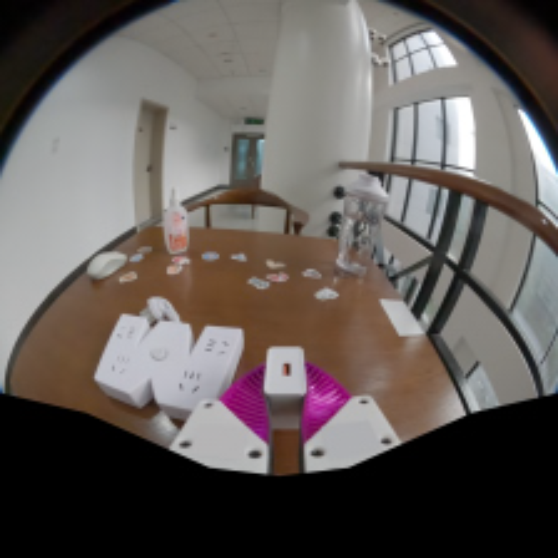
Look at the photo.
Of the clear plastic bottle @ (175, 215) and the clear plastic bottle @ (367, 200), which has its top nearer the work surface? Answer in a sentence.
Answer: It's the clear plastic bottle @ (175, 215).
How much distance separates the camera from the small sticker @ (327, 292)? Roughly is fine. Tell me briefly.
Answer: 15 in, roughly.
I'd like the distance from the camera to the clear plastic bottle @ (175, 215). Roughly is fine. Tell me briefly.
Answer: 16 in or so.
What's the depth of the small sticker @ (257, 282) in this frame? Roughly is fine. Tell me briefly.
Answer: Close to 15 in.
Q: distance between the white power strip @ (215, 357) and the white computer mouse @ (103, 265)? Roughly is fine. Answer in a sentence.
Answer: I'd say 13 in.
